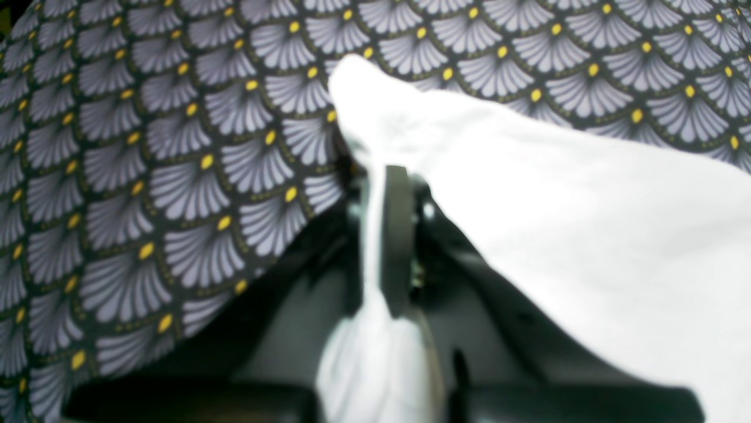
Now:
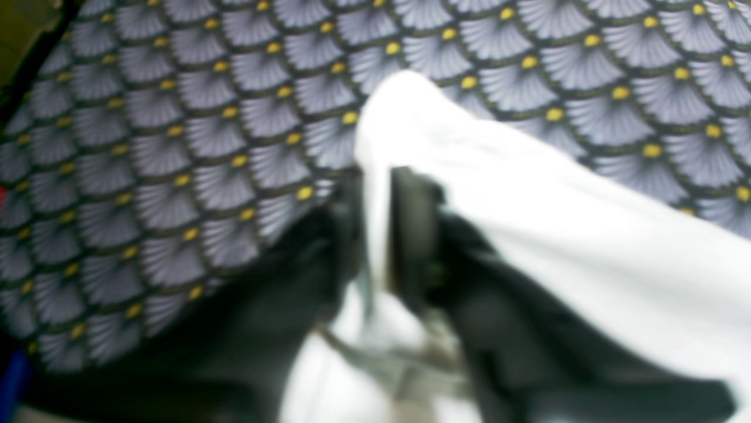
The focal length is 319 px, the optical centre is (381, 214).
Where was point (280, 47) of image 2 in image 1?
out of view
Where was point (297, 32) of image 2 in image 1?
out of view
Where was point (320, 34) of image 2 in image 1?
out of view
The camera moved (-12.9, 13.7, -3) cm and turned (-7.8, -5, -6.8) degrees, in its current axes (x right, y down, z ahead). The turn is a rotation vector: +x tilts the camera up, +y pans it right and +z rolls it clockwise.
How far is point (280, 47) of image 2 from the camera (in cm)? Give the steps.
Same point in image 1: out of view, so can't triangulate
Depth by eye: about 15.2 cm
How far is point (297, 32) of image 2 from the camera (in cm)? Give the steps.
Same point in image 1: out of view, so can't triangulate
Depth by eye: about 15.3 cm
